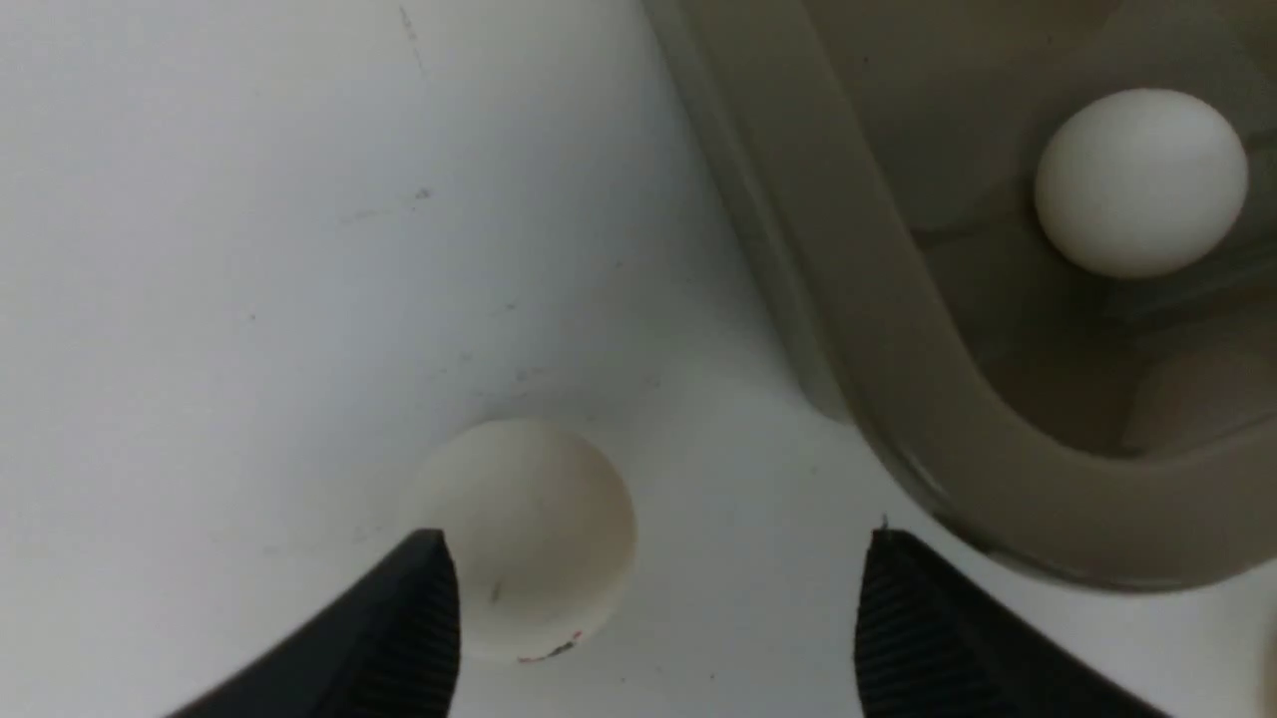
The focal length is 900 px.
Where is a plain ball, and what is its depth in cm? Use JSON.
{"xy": [1141, 168], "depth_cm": 18.9}
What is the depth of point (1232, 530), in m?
0.106
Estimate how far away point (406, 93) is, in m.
0.199
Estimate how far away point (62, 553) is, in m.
0.163
